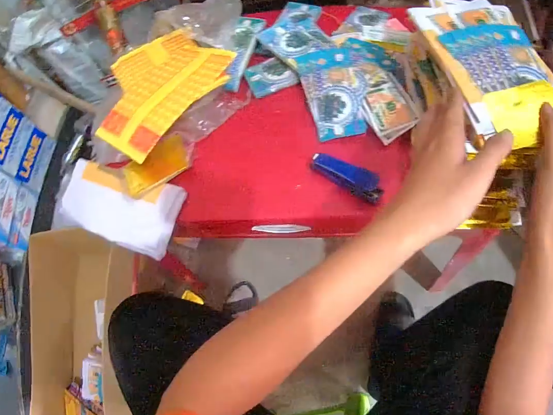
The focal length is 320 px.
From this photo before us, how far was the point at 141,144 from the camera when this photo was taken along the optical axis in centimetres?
38.5

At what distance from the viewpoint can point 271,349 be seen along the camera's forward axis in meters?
0.210

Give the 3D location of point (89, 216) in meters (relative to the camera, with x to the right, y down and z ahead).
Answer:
(-0.288, 0.005, 0.430)

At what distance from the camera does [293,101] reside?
0.430 metres

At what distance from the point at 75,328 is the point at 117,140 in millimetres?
819

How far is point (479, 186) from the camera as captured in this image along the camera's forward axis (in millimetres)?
209

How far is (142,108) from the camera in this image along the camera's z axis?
0.412 m

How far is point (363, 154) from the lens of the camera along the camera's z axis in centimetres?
38.6

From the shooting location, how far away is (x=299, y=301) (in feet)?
0.710

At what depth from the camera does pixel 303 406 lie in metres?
0.677

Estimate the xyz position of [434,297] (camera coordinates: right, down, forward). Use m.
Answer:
(0.399, 0.221, 0.709)

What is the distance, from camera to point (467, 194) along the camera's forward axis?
0.210m

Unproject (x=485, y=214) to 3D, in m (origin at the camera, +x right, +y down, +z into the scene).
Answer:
(0.246, 0.001, 0.318)
